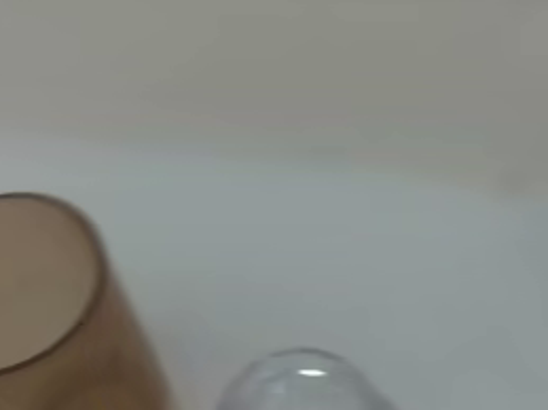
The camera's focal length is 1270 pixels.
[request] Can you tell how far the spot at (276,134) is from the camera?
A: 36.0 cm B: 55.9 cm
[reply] B
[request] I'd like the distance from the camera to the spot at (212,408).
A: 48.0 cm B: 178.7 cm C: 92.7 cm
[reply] A
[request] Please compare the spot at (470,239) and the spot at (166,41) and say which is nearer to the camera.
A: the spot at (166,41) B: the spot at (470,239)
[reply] B
